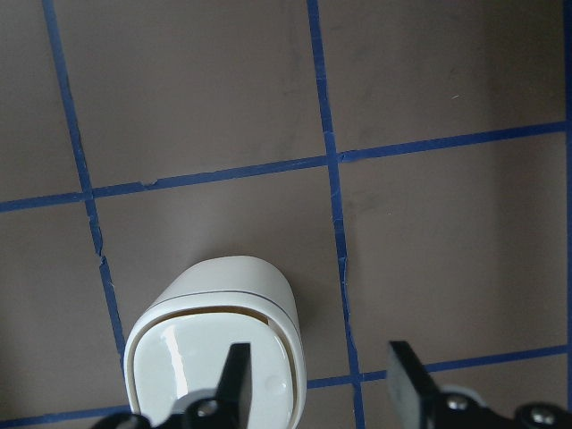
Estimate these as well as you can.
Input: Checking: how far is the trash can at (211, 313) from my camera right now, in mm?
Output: 281 millimeters
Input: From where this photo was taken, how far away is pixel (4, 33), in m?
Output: 0.37 meters
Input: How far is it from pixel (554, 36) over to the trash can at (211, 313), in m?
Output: 0.40 meters
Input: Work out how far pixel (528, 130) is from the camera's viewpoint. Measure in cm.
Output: 40 centimeters
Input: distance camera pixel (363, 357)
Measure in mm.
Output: 445 millimeters
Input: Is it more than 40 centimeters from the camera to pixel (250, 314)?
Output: no
